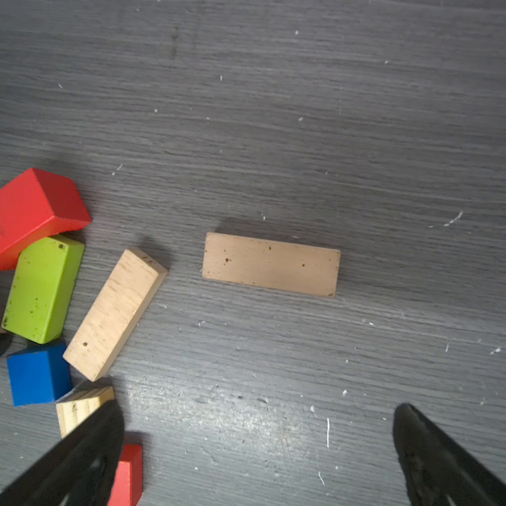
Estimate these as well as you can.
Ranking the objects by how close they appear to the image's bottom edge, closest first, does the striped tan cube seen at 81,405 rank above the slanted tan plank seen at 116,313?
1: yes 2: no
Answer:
1
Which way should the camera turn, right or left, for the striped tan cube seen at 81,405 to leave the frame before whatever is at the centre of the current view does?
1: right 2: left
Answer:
1
